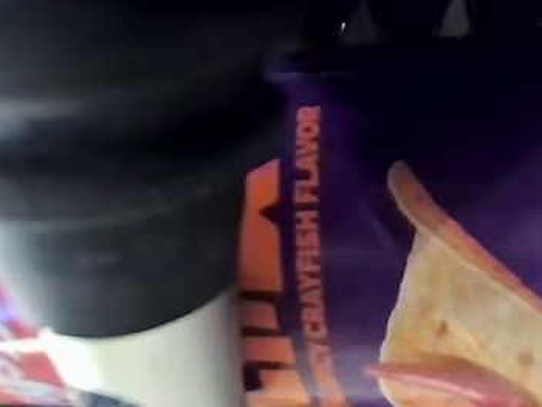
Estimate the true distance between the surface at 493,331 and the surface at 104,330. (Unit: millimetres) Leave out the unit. 60
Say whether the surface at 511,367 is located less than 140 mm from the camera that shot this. yes
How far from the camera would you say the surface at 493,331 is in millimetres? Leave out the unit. 73
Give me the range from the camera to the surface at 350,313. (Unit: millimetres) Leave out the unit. 79
